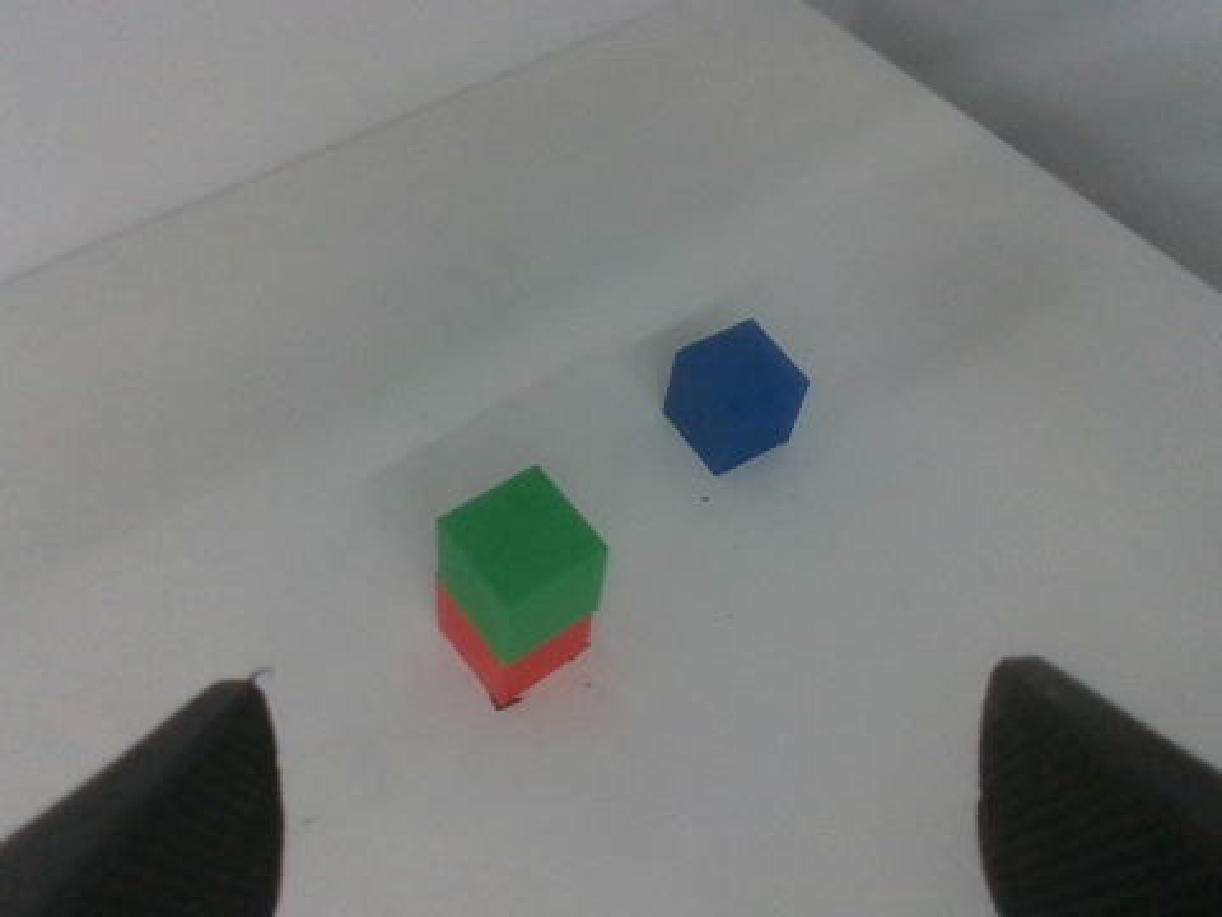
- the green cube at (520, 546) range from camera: 45.3 cm
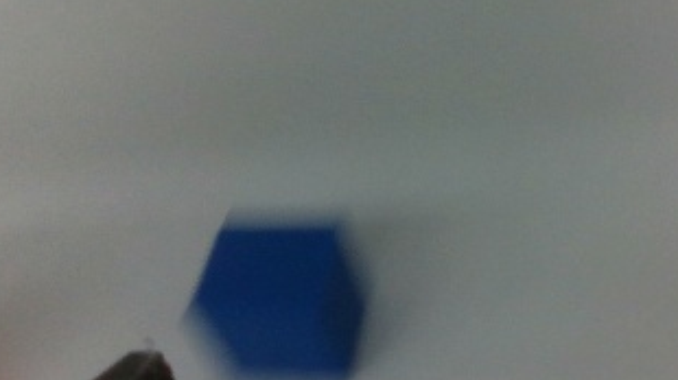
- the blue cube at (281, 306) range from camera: 36.0 cm
